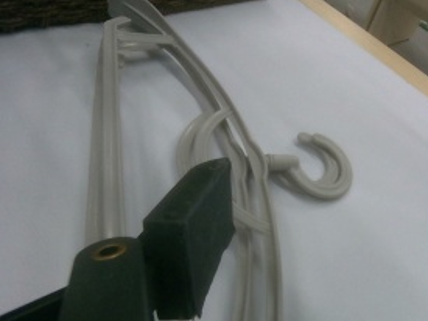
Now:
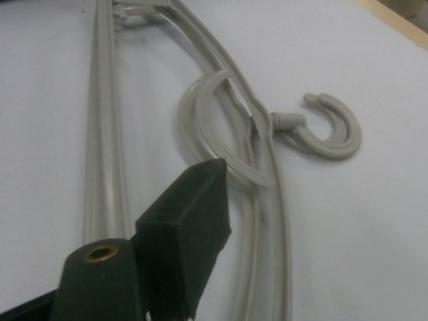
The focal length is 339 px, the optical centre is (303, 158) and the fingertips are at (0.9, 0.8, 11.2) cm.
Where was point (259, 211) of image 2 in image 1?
[252, 253]
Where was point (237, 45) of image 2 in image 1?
[235, 83]
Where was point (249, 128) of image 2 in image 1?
[245, 168]
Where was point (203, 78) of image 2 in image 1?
[202, 117]
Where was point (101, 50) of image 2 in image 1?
[105, 86]
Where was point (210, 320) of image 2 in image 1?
out of view
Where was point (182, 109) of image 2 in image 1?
[181, 148]
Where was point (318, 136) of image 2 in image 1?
[310, 177]
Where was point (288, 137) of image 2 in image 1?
[282, 178]
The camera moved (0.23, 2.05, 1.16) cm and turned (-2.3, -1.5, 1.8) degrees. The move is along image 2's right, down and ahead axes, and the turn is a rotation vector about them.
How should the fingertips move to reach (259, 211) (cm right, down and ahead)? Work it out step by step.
Same point in image 1: (252, 253)
Lens distortion: small
Corrected for the turn = (252, 253) rotated by (2.3, 1.5, -1.8) degrees = (264, 240)
Disparity in y = 240 - 211 = 29 px
Pixels from centre = 240 - 158 = 82 px
Depth = (focal length · move down - pixels from centre · move ahead) / disparity = (339 · 2.05 - 82 · 1.16) / 29 = (694.95 - 95.12) / 29 = 599.83 / 29 = 20.7 cm
Right of the camera = (x - centre x) · depth / focal length = (259 - 303) · 20.7 / 339 = -2.7 cm
Down from the camera = (y - centre y) · depth / focal length = (211 - 158) · 20.7 / 339 = 3.2 cm
Offset = (right, down, depth) - fingertips = (-2.7, 3.2, 20.7) - (0.9, 0.8, 11.2) = (-3.6, 2.4, 9.5) cm
Between the fingers? no
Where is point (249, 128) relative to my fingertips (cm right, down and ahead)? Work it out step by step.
Same point in image 1: (245, 168)
Lens distortion: small
Corrected for the turn = (245, 168) rotated by (2.3, 1.5, -1.8) degrees = (254, 156)
Disparity in y = 156 - 128 = 28 px
Pixels from centre = 156 - 158 = -2 px
Depth = (focal length · move down - pixels from centre · move ahead) / disparity = (339 · 2.05 - (-2) · 1.16) / 28 = (694.95 - (-2.32)) / 28 = 697.27 / 28 = 24.9 cm
Right of the camera = (x - centre x) · depth / focal length = (249 - 303) · 24.9 / 339 = -4.0 cm
Down from the camera = (y - centre y) · depth / focal length = (128 - 158) · 24.9 / 339 = -2.2 cm
Offset = (right, down, depth) - fingertips = (-4.0, -2.2, 24.9) - (0.9, 0.8, 11.2) = (-4.9, -3.0, 13.7) cm
Between the fingers? no
